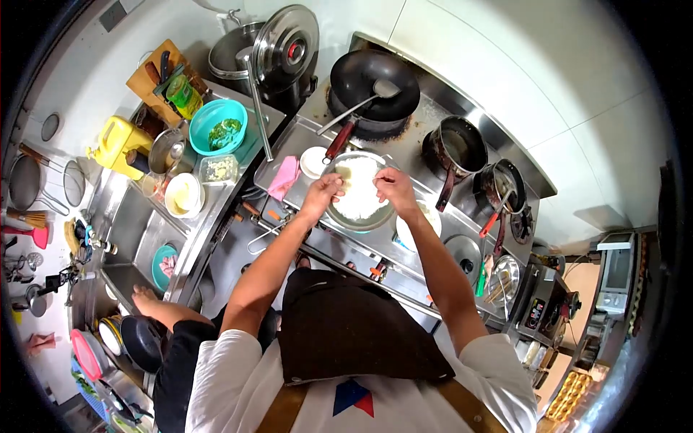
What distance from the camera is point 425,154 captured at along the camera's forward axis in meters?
0.789

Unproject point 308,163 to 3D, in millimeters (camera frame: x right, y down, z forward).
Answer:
(-96, -185, 725)

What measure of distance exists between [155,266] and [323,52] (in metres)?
1.344

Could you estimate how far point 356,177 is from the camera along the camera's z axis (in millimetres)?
688

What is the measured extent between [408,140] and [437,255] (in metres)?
0.530

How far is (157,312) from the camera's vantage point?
1.375 feet

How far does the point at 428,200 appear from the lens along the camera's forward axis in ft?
2.651

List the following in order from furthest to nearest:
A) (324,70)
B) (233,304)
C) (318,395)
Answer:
(324,70)
(233,304)
(318,395)

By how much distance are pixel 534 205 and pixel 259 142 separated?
1369 millimetres

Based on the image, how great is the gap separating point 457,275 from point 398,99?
2.184 feet

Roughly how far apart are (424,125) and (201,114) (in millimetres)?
858

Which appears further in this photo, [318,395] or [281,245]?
[281,245]

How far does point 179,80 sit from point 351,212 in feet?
2.420

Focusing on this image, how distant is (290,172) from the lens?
28.97 inches

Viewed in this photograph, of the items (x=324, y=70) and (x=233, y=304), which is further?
(x=324, y=70)

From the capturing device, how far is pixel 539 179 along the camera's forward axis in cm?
87.8

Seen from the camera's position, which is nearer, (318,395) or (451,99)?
(318,395)

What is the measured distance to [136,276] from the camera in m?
1.274

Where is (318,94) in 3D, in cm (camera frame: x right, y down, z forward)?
(-7.2, -48.3, 76.4)

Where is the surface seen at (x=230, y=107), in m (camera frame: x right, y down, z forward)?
(-0.399, -0.414, 0.685)

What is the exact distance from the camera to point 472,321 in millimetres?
318

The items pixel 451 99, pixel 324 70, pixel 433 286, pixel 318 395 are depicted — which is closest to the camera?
pixel 318 395

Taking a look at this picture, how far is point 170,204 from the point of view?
2.035ft
